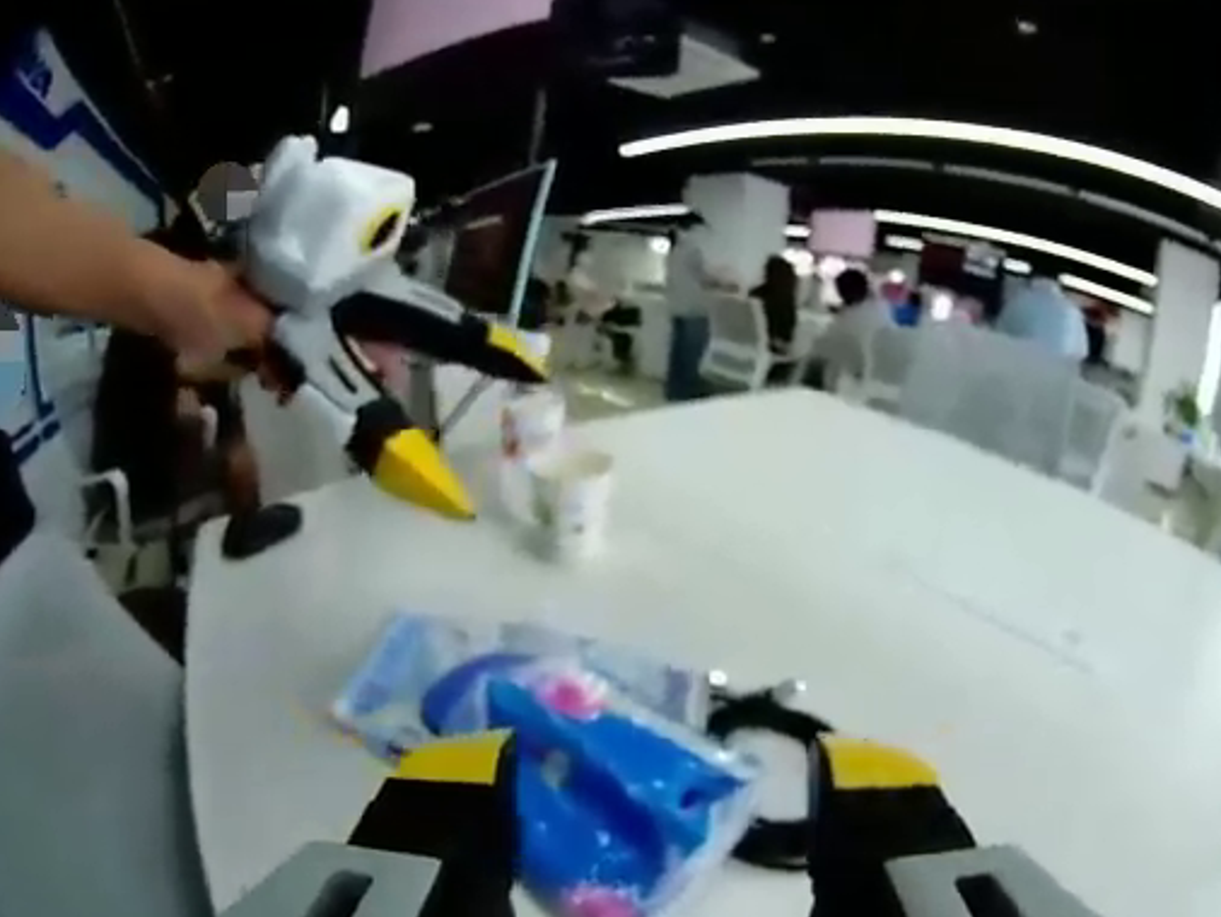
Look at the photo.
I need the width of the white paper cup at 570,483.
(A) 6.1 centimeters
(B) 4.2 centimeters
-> (A) 6.1 centimeters
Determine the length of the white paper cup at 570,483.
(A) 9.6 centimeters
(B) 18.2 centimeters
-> (A) 9.6 centimeters
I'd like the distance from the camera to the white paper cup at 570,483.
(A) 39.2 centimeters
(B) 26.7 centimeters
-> (A) 39.2 centimeters
